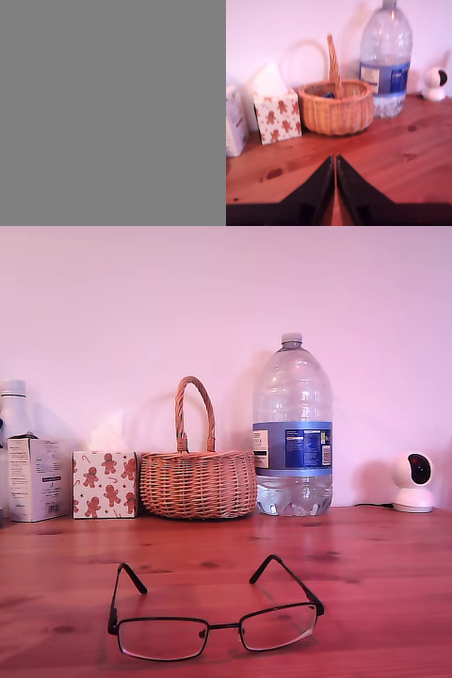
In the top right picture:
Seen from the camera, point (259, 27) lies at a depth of 545 millimeters.
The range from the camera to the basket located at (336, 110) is 552 millimeters.
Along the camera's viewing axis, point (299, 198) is 82 millimeters out.
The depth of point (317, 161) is 512 millimeters.
